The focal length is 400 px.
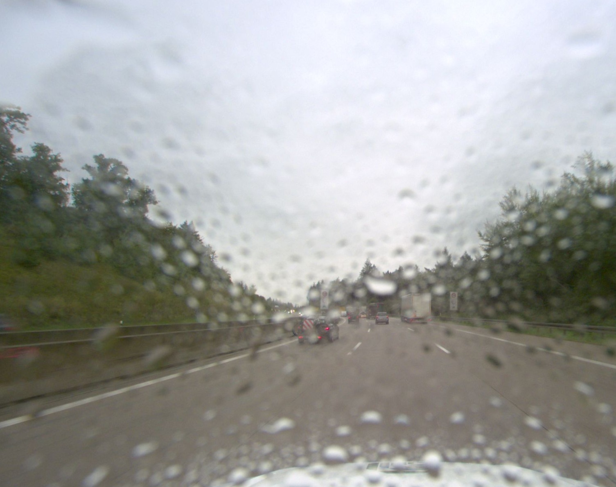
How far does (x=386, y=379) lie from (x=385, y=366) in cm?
230

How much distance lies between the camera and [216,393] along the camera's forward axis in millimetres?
8112

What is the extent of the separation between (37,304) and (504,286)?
4342cm

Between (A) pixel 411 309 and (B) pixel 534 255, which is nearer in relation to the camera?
(B) pixel 534 255

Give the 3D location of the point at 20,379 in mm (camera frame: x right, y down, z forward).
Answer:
(-5141, 2562, 8327)

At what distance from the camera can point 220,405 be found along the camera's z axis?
6.88m

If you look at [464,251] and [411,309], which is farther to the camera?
[464,251]

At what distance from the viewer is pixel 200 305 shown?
241 feet

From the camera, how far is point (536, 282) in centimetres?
3152

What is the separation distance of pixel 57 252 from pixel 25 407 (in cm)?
5397

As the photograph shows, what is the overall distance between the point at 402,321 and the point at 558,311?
74.2 ft

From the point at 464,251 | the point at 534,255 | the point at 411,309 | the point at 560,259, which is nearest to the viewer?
the point at 560,259

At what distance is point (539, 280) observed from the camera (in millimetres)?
31378

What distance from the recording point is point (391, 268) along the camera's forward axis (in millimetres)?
49982

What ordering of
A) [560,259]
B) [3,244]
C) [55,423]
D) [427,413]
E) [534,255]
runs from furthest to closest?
1. [3,244]
2. [534,255]
3. [560,259]
4. [55,423]
5. [427,413]

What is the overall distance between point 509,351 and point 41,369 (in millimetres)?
13319

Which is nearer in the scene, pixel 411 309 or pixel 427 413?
pixel 427 413

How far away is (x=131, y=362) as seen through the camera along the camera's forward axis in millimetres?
11312

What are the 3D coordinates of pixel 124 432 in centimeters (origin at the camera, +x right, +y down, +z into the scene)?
(-239, 252, 563)

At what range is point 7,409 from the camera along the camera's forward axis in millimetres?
7649

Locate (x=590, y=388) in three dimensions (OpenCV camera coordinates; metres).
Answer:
(5.33, 2.65, 6.29)

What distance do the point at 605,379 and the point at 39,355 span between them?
37.8 feet

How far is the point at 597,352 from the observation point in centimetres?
1171
